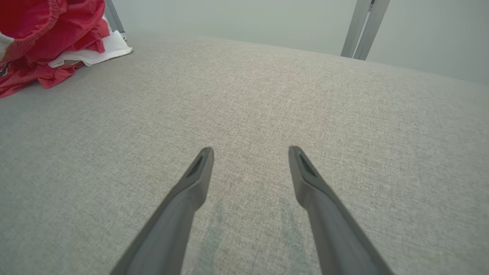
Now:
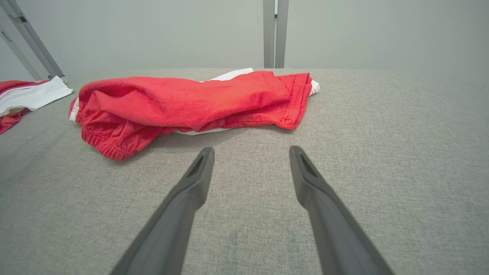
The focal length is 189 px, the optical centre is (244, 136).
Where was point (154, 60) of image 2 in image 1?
[216, 29]
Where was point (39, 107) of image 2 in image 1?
[95, 63]
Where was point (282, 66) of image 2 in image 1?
[362, 58]
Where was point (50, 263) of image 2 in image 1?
out of view
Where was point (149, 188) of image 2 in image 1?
[216, 217]
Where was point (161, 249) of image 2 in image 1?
on the gripper
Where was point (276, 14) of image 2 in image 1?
out of view
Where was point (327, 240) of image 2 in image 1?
on the gripper
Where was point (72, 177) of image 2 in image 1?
[119, 167]
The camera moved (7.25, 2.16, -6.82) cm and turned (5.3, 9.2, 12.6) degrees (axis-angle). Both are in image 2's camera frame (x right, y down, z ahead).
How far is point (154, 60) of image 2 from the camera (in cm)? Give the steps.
Match in image 1: (216, 29)
Lens distortion: small
With the camera's turn undone = (216, 29) rotated by (-5.3, -9.2, -12.6) degrees = (165, 58)
Shift in x = 165 - 154 = 11 px
Pixels from centre = 165 - 244 = -79 px
Depth = (focal length × move right - pixels from centre × move ahead) / shift = (189 × 7.25 - (-79) × (-6.82)) / 11 = (1370.25 - 538.78) / 11 = 831.47 / 11 = 75.6 cm
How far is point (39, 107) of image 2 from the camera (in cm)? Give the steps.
Match in image 1: (95, 63)
Lens distortion: too large to triangulate
Depth ≈ 34.5 cm
